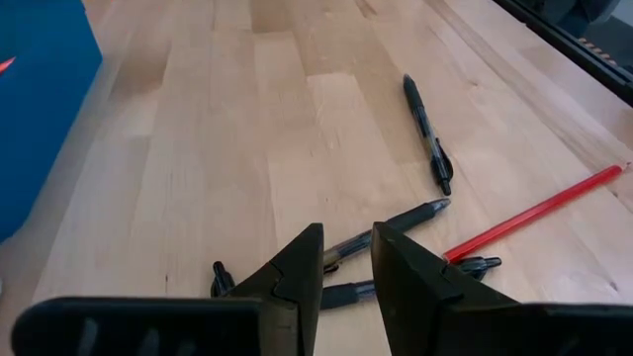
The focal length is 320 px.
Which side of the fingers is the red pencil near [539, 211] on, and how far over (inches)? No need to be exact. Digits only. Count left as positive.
-5
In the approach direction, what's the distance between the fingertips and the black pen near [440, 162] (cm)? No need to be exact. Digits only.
13
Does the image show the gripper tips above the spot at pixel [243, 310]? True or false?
true
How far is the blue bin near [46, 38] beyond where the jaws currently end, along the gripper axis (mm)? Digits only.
166
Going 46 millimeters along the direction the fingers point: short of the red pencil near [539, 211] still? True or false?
true
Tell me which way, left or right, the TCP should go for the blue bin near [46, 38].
left
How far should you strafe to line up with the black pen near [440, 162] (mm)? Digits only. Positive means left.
-77
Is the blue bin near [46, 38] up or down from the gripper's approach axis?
up
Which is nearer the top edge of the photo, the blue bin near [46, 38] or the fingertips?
the blue bin near [46, 38]
